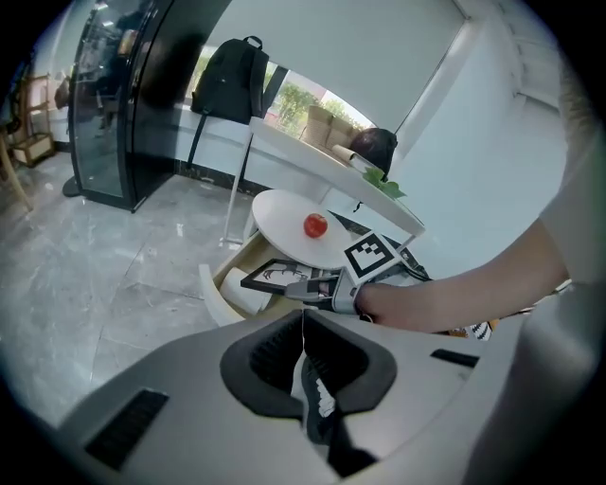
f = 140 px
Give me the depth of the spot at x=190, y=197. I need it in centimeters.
65.1 cm
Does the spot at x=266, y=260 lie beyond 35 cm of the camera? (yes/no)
Yes
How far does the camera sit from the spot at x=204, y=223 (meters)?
0.590 m
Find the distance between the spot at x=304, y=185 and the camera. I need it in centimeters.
92.6 cm
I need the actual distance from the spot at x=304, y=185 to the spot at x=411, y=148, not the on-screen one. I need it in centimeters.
85.2 cm
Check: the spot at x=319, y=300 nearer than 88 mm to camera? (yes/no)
No
